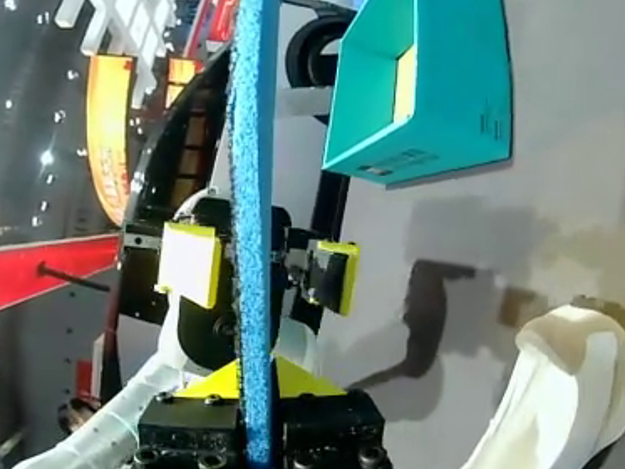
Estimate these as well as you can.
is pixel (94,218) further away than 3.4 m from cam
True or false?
true
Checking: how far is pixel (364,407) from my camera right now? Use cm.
approximately 8.2 cm
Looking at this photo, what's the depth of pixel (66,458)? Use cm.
approximately 33.2 cm
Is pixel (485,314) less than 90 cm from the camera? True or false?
true
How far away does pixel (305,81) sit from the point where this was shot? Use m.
approximately 2.607 m
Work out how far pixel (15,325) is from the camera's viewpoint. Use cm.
approximately 509.1 cm
